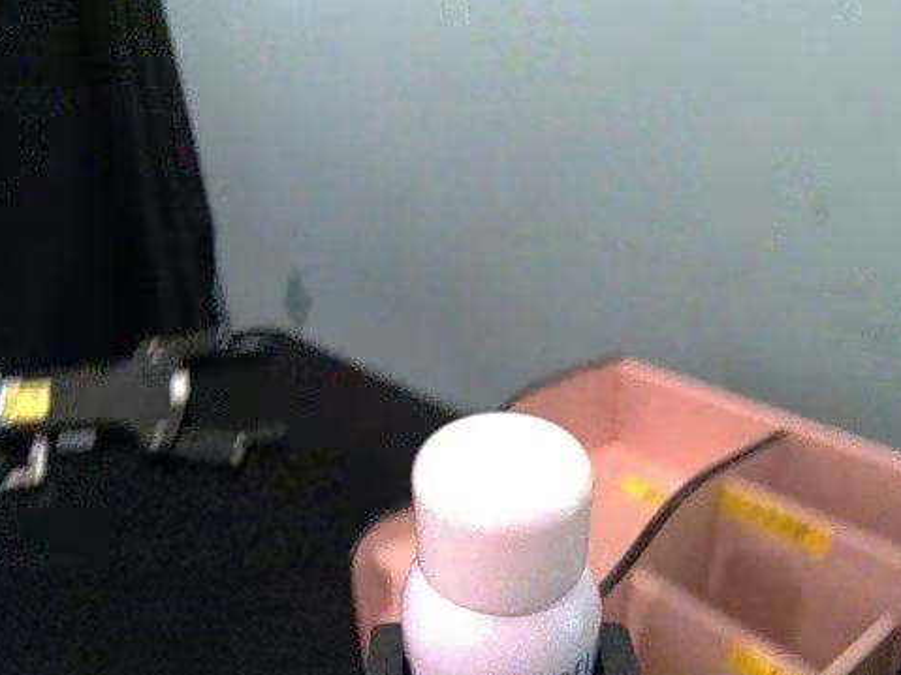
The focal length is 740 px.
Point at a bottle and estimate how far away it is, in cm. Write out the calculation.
Location: (501, 596)
Opposite edges: (404, 615), (599, 602)
Span in pixels = √((599 − 404)² + (615 − 602)²) = 195 px
Actual span ≈ 3.7 cm
Depth = focal length × actual span ÷ span in pixels = 740 × 3.7 ÷ 195 = 14.0 cm
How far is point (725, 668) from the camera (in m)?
0.273
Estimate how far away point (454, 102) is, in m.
0.576
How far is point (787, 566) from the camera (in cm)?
31.1
